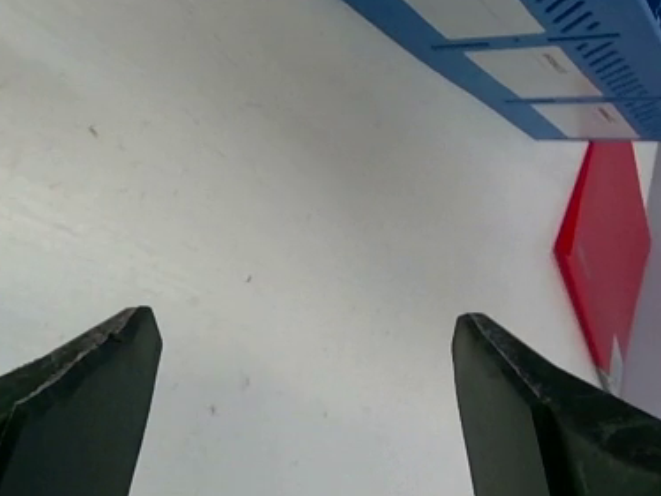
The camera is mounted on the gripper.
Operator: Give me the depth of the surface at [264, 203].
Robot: Roughly 296 mm.
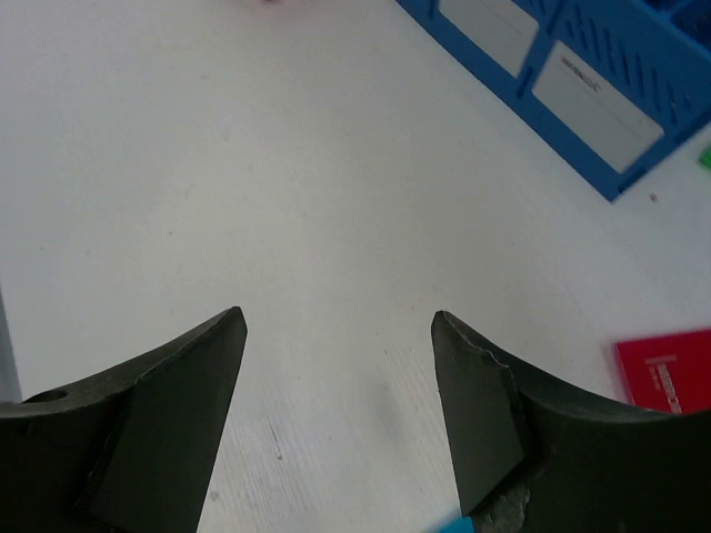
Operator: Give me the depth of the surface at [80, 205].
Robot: Roughly 345 mm.
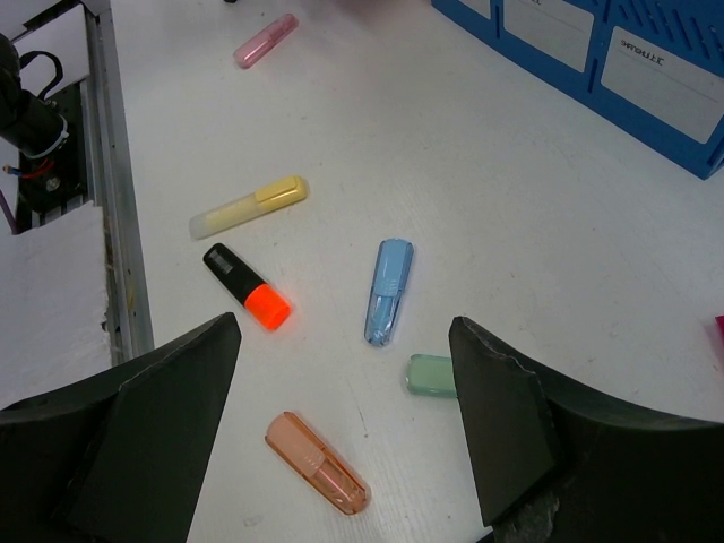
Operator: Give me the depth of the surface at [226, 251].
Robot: Roughly 396 mm.
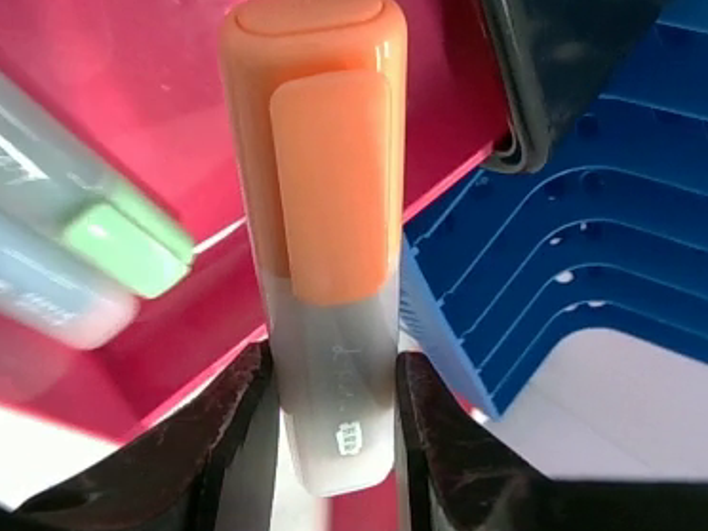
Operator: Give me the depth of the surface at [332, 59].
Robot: Roughly 84 mm.
